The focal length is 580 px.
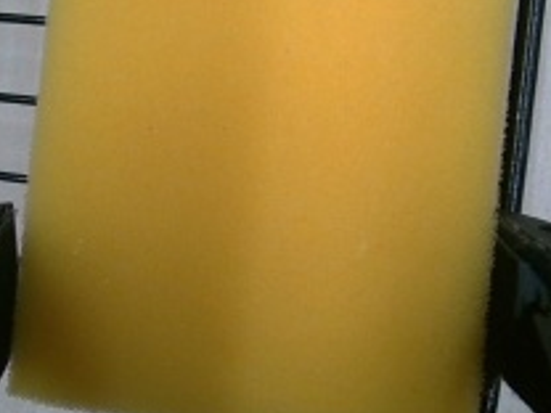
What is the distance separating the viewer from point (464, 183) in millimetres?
85

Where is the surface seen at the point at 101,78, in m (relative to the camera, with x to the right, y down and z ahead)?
(-0.026, -0.019, 0.082)

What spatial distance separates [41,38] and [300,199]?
0.369 ft

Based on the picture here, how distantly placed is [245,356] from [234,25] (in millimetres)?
47

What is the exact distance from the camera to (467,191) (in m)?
0.085

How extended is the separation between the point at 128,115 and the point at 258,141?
19 mm

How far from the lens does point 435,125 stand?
0.276 feet

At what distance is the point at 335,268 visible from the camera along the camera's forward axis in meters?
0.083

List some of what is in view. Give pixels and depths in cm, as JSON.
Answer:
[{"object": "sponge", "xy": [266, 157], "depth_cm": 8.2}]

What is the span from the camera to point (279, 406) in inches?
3.21

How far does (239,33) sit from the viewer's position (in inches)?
3.24

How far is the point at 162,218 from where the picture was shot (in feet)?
0.268

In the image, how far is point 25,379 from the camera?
8.2 cm

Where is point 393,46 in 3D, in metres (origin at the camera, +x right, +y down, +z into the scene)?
(0.016, -0.022, 0.083)
